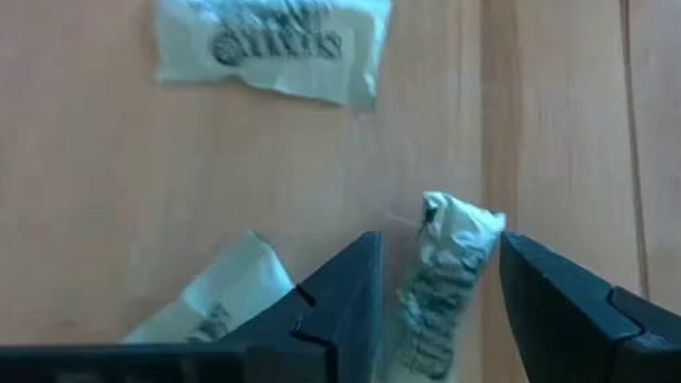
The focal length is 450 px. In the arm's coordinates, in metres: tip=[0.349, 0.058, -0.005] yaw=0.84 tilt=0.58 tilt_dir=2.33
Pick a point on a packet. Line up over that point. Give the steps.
Packet: pixel (439, 283)
Going straight down, the gripper lands at: (451, 255)
Gap right in the image ≈ -0.005 m
Gap up in the image ≈ -0.007 m
Image right, in the arm's axes = (cos(yaw), sin(yaw)) = (cos(0.84), sin(0.84)) = (0.667, 0.745)
Image up, in the arm's axes = (-sin(yaw), cos(yaw)) = (-0.745, 0.667)
Move = gap right × image right + gap up × image up = -0.005 × (0.667, 0.745) + (-0.007) × (-0.745, 0.667) = (0.002, -0.008) m
Goal = tip + move = (0.349, 0.058) + (0.002, -0.008) = (0.351, 0.050) m
Length of the move = √(0.002² + (-0.008)²) = 0.008 m
Already lined up (within 0.02 m)? 0.008 < 0.02, so yes
